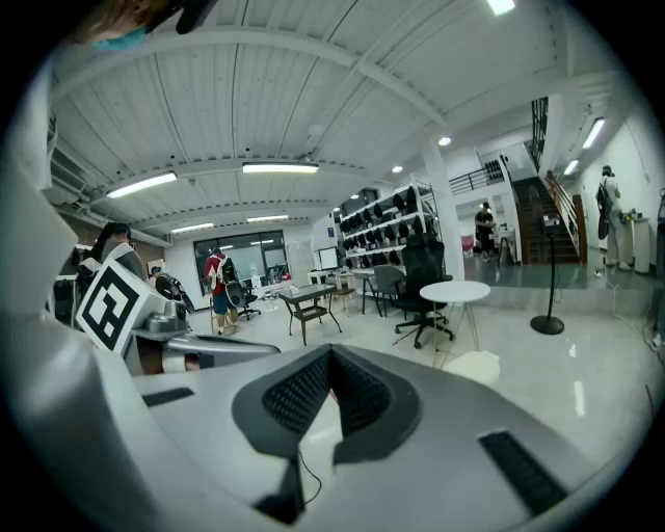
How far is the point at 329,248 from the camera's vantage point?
3081 millimetres

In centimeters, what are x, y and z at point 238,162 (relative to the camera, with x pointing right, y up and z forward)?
(-148.6, 160.1, 191.4)

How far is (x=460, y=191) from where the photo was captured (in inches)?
221.81

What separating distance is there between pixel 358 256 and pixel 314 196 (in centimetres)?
226.2

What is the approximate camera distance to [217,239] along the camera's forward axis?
450.6cm

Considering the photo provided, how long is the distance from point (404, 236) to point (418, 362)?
1673 mm

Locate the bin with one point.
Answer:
(477, 365)

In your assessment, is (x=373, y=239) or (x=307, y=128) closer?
(x=307, y=128)

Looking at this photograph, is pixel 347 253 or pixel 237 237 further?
pixel 237 237

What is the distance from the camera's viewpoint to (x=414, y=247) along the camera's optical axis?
5.854ft

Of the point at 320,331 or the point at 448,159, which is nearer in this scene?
the point at 320,331

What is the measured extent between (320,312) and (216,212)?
11.753 ft

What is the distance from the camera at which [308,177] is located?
10.083 ft

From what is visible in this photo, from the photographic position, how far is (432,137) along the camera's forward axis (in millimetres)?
1831

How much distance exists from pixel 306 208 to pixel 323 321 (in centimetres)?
329.9

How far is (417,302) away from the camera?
1.41m

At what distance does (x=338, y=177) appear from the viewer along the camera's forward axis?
3.29m

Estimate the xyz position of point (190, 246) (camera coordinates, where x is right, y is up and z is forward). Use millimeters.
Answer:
(-4872, 685, 4149)
